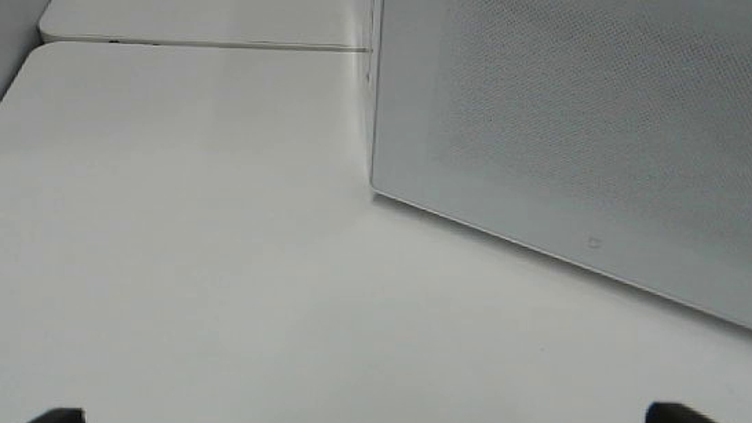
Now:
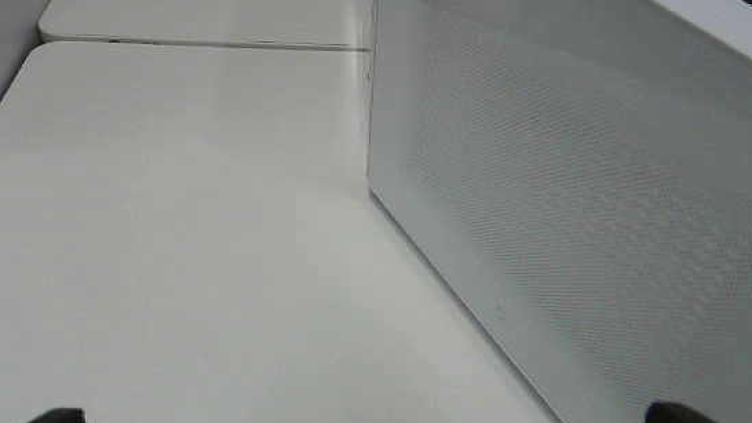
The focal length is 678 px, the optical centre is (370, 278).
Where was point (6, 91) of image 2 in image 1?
[5, 91]
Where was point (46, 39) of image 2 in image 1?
[46, 39]
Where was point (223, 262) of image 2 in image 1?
[222, 263]
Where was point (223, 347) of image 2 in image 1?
[222, 348]
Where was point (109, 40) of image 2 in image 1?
[108, 40]
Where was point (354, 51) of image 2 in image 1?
[353, 52]
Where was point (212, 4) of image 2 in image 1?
[212, 5]
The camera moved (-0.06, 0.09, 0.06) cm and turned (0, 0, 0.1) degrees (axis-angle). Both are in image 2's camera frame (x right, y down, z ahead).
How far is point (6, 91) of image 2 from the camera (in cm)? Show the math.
Same point in image 1: (5, 91)
Lens distortion: small
With the camera's turn undone = (5, 91) rotated by (0, 0, -0.1) degrees = (5, 92)
Disparity in x = 5 − 6 = -1 px, too small to triangulate
Depth ≈ 63.4 cm
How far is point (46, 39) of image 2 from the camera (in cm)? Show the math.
Same point in image 1: (46, 39)
Lens distortion: small
With the camera's turn undone = (46, 39) rotated by (0, 0, -0.1) degrees = (46, 40)
Disparity in y = 40 − 39 = 1 px, too small to triangulate
Depth ≈ 69.1 cm
